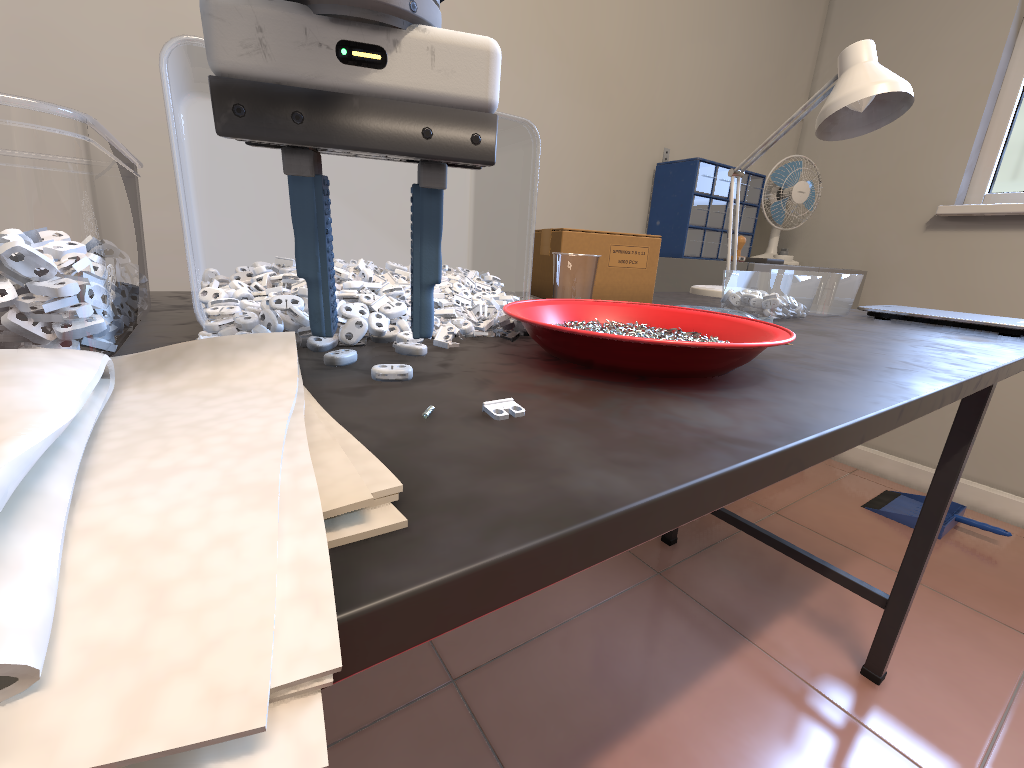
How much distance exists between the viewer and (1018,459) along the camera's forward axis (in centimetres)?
151.3

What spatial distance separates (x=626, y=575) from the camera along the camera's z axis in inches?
46.22

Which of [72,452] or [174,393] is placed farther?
[174,393]

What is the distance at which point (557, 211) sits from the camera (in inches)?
53.29

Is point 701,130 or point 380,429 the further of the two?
point 701,130

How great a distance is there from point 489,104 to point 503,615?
3.446 feet

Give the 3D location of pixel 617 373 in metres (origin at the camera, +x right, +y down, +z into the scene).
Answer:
(0.071, -0.007, 0.302)

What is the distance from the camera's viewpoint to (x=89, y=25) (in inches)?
29.21

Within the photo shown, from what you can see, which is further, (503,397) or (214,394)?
(503,397)

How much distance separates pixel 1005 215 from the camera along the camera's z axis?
4.844 feet

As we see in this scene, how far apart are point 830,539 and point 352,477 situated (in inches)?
66.45

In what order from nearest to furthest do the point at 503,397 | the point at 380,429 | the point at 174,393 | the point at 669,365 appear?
the point at 174,393
the point at 380,429
the point at 503,397
the point at 669,365

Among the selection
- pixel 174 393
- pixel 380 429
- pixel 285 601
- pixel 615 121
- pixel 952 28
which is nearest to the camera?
pixel 285 601

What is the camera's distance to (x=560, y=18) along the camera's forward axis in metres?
1.193

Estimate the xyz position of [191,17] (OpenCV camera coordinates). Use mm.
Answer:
(-574, -657, 806)

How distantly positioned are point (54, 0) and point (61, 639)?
112.6 centimetres

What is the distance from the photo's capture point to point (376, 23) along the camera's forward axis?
0.559 feet

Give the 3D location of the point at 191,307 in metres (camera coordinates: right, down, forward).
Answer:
(-0.323, -0.077, 0.453)

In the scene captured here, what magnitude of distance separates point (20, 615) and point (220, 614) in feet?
0.083

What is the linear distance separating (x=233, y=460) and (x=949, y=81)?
2.382m

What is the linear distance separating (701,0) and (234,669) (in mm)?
1980

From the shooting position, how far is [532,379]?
0.275 meters

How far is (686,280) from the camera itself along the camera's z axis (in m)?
1.447
